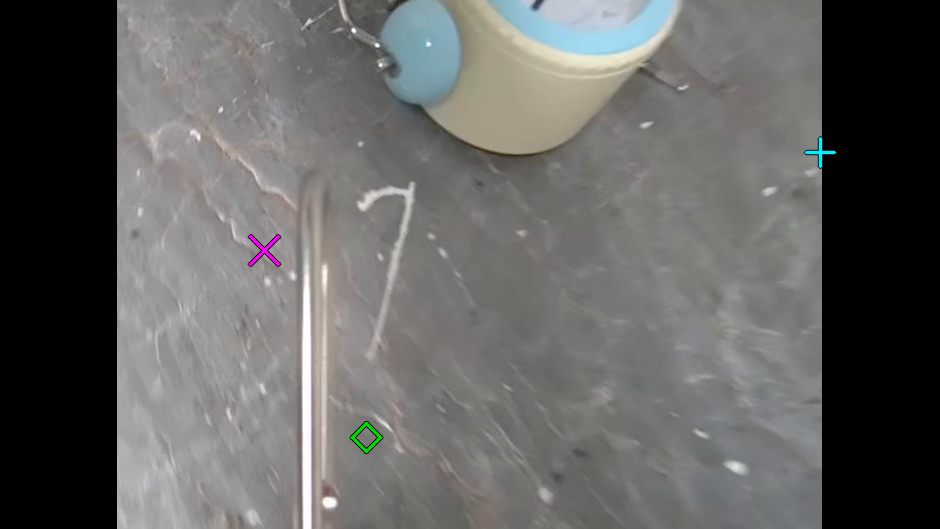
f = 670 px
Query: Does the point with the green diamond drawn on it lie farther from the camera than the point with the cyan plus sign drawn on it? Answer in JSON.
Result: {"estimate": false}
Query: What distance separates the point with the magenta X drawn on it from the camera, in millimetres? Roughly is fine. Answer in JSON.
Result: {"estimate_mm": 239}
